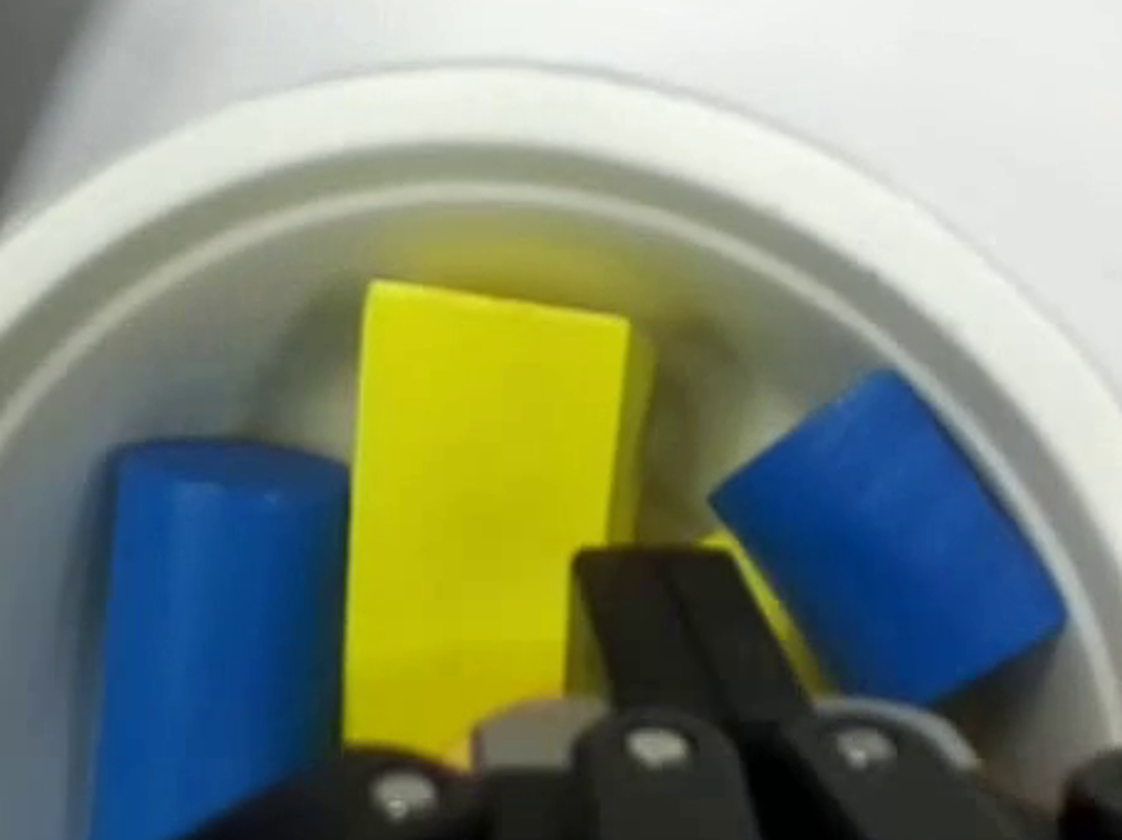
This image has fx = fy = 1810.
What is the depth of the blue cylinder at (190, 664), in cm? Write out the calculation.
True size ≈ 2.9 cm
Endpoints: (92, 661), (339, 669)
Size in the image = sqrt((339 - 92)^2 + (669 - 661)^2) = 247 px
Depth = focal length * true size / size in the image = 1810 * 2.9 / 247 = 21.3 cm
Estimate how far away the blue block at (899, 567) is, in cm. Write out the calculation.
True size ≈ 3.1 cm
Endpoints: (802, 421), (979, 686)
Size in the image = sqrt((979 - 802)^2 + (686 - 421)^2) = 319 px
Depth = focal length * true size / size in the image = 1810 * 3.1 / 319 = 17.6 cm
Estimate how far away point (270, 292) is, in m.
0.205
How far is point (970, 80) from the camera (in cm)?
22.3
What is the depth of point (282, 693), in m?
0.202
